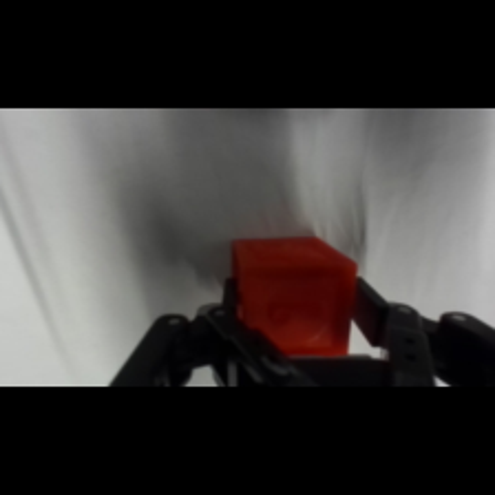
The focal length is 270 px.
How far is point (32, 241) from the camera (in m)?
0.153
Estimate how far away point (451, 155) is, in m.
0.160
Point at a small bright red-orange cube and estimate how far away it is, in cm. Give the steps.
Location: (292, 297)
Endpoints: (235, 297), (354, 297)
Apparent span = 354 - 235 = 119 px
True span ~ 6.1 cm
Depth = focal length * true span / apparent span = 270 * 6.1 / 119 = 13.8 cm
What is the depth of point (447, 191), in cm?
16.6
